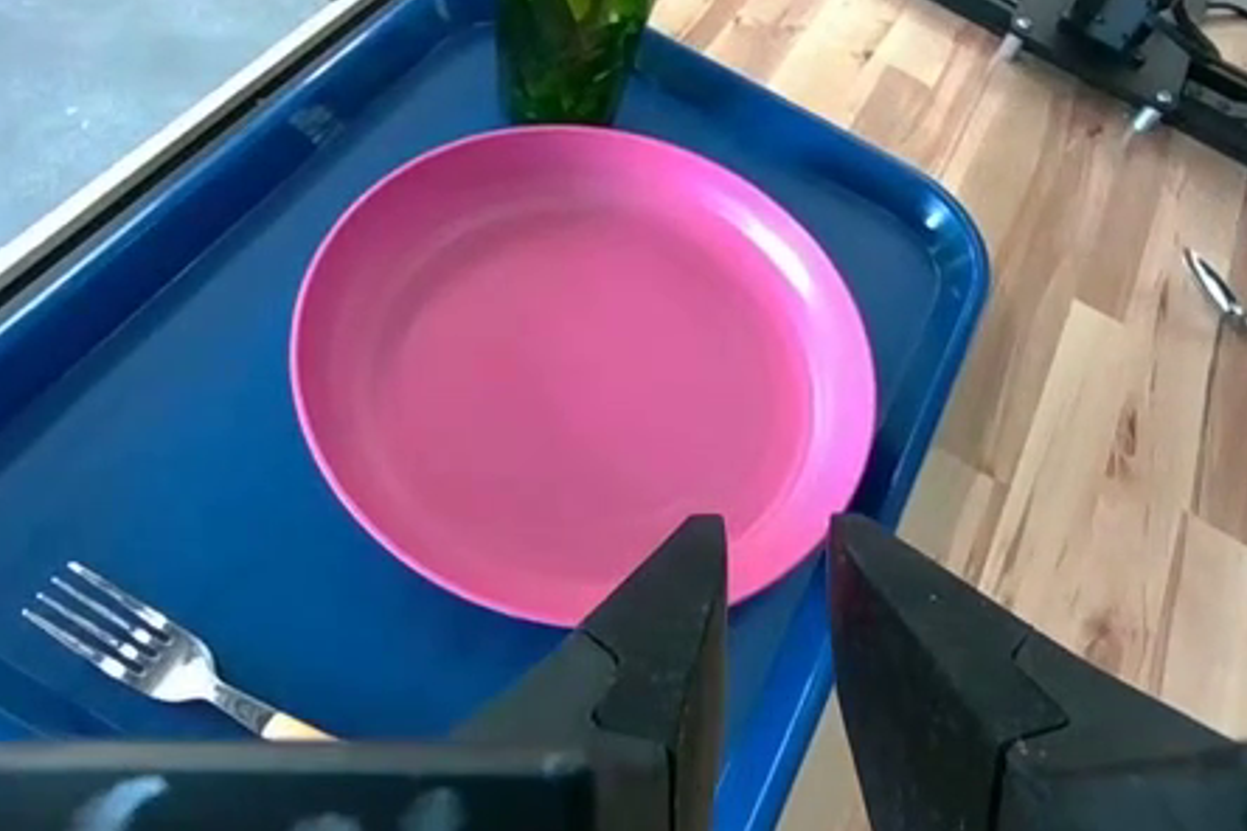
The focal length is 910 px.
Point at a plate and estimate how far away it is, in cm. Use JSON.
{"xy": [579, 349], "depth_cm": 42.5}
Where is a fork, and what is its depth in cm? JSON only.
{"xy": [150, 655], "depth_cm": 32.5}
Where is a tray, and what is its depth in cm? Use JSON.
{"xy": [94, 447], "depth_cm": 35.9}
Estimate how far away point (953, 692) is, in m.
0.066
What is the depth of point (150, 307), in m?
0.393
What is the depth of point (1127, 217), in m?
0.580
